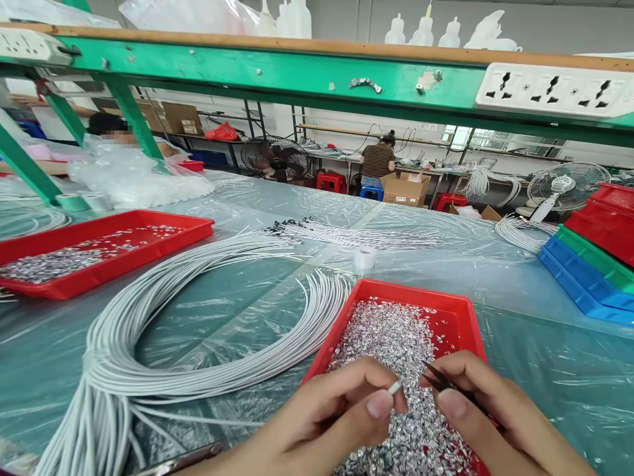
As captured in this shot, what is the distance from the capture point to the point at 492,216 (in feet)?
5.01

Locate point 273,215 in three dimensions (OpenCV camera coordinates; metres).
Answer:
(-0.152, -0.115, 0.942)

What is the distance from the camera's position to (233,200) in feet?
3.71

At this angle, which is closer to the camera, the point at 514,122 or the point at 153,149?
the point at 514,122

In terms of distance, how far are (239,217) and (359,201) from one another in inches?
21.75

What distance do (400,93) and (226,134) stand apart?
11.913 ft

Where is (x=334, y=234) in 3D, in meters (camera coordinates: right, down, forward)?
(0.069, -0.016, 0.795)

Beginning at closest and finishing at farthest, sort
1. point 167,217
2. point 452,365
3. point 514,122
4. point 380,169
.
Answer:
point 452,365, point 514,122, point 167,217, point 380,169

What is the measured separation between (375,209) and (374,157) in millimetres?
1649

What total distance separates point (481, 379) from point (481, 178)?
281.6cm

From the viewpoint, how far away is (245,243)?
71.5 centimetres

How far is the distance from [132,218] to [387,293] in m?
0.87

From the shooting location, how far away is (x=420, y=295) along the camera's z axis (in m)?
0.43

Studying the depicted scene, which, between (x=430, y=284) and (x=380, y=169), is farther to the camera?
(x=380, y=169)

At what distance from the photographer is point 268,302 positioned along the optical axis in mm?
503

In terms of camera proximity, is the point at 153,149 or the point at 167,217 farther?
the point at 153,149

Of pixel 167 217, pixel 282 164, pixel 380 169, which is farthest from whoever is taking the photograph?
pixel 380 169

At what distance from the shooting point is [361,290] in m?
0.48

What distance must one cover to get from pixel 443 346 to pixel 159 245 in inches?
28.69

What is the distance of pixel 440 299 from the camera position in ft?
1.36

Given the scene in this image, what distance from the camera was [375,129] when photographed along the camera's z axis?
8.829ft

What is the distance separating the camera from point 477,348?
278mm

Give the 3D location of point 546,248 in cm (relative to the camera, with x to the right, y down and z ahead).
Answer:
(77.6, 4.4, 54.2)
